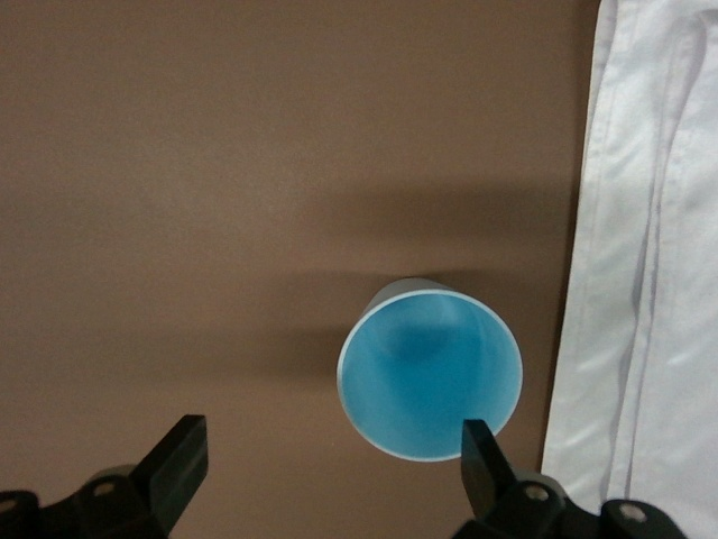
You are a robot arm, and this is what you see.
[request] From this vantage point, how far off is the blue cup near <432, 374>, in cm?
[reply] The camera is 25.3 cm from the blue cup near <432, 374>.
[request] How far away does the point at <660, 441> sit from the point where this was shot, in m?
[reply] Somewhere near 0.269 m.
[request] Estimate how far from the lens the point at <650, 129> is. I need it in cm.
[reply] About 23.9 cm from the camera.
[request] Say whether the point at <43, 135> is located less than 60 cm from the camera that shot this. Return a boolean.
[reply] true
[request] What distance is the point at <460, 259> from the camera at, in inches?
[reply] The depth is 10.1 in.
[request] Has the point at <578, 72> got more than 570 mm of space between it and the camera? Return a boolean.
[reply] false
